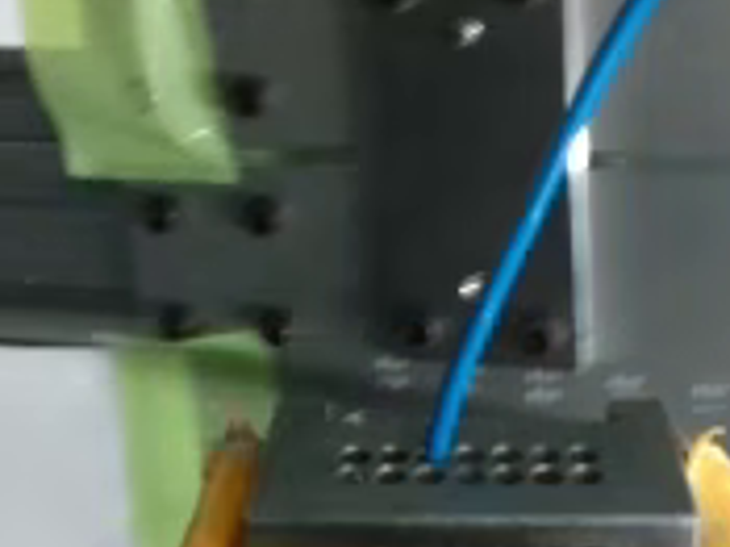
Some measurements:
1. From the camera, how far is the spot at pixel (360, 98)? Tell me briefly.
I'd estimate 30.0 centimeters.
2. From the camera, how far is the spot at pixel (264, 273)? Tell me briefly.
I'd estimate 32.4 centimeters.
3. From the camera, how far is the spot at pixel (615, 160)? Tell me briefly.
I'd estimate 27.9 centimeters.
